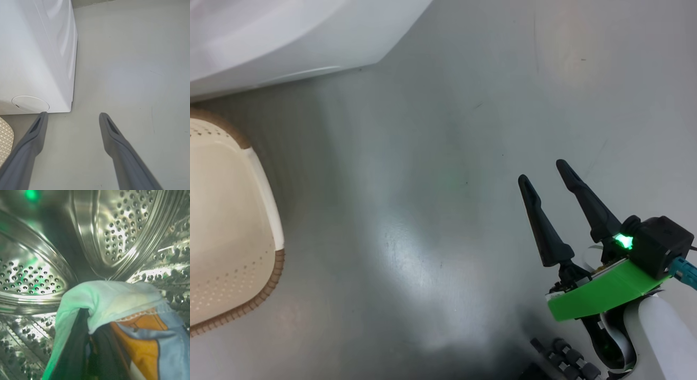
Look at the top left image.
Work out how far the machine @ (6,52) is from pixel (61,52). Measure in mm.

Approximately 147 mm.

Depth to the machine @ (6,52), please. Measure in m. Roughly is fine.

Approximately 0.19 m.

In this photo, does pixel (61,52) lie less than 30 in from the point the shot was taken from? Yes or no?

Yes.

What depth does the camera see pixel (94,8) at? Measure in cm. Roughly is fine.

Approximately 73 cm.

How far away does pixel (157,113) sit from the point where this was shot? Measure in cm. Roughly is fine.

Approximately 39 cm.

